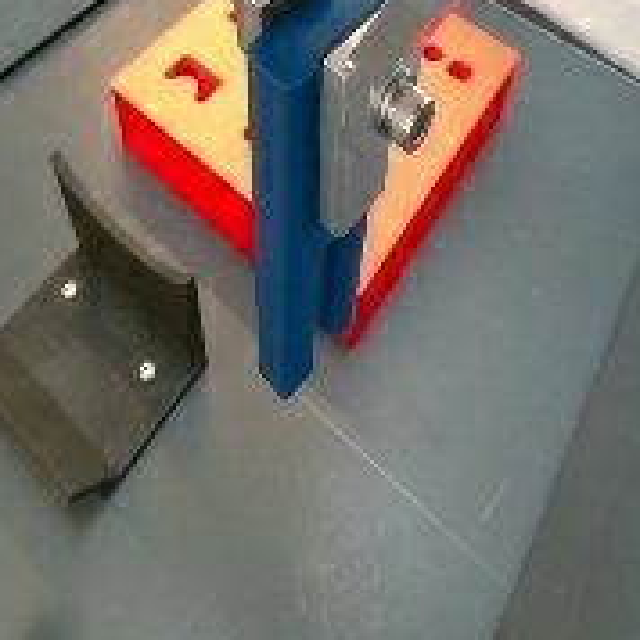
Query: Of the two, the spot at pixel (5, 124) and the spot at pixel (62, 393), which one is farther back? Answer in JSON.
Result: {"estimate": "spot at pixel (5, 124)"}
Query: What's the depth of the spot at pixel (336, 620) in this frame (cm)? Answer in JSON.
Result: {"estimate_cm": 31.3}
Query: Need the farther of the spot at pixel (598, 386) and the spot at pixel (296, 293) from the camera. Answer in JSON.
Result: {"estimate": "spot at pixel (598, 386)"}
